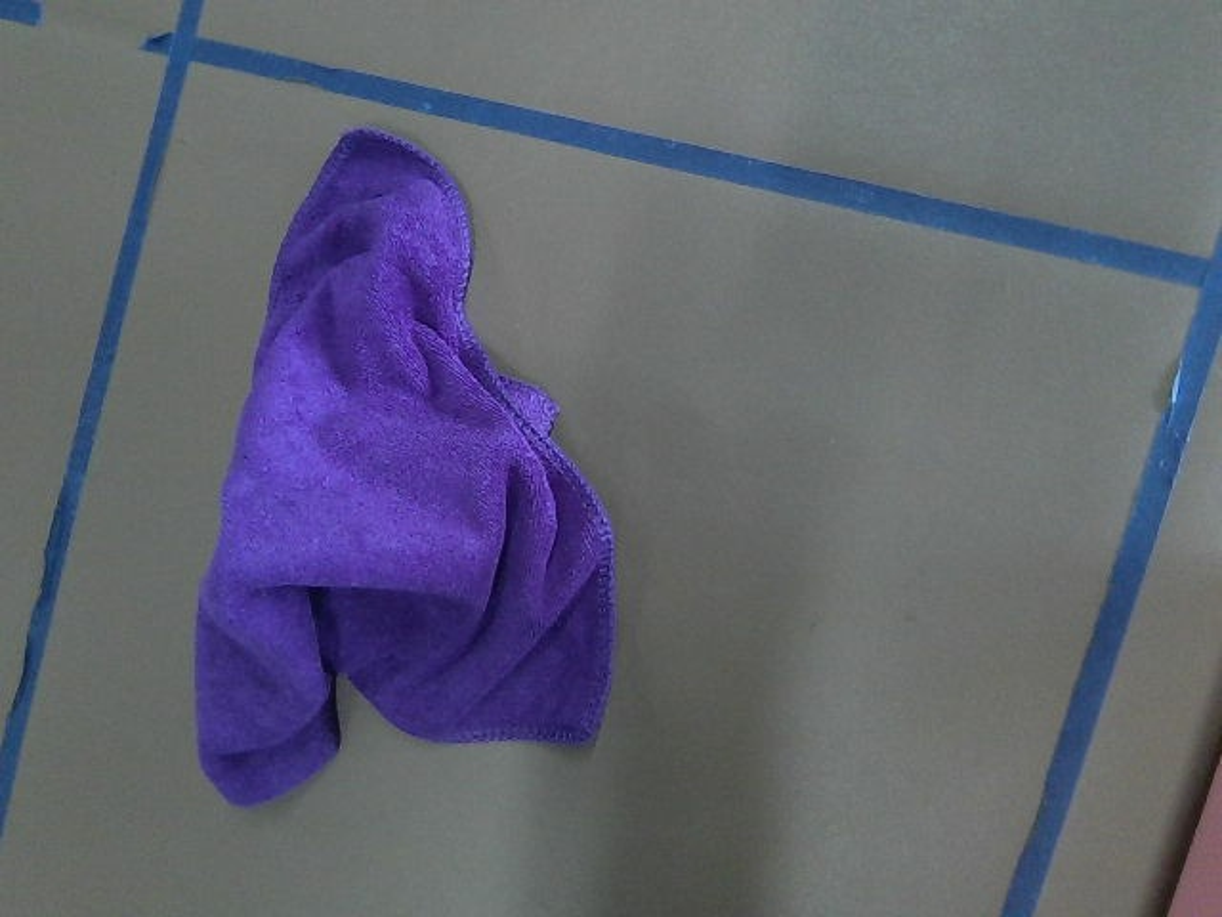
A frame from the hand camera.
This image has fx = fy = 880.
How far does the purple cloth @ <413, 545> extend at its longest in centimetres? No need to be exact.
=> 22
Tell me if the purple cloth @ <413, 545> would slide into a 20cm opening without touching the sides. Write 1 for yes and 0 for no.
=> 1
